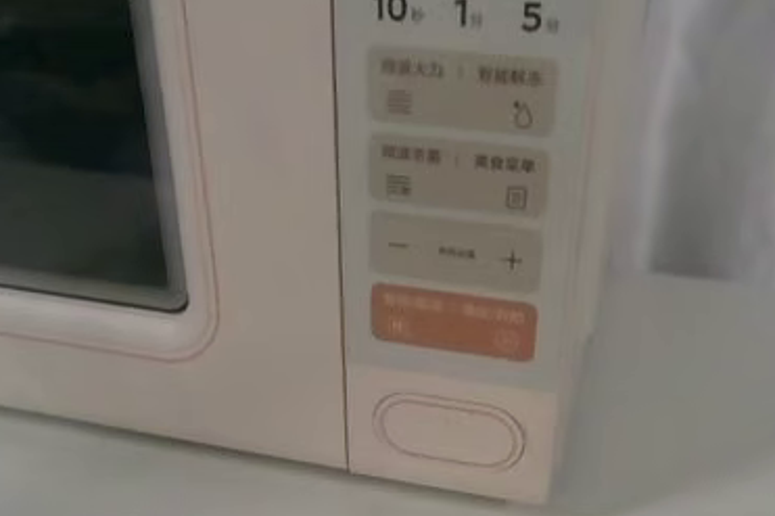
### what length is the button @ (x=433, y=429)
(Unit: inches) Roughly is fine.
2

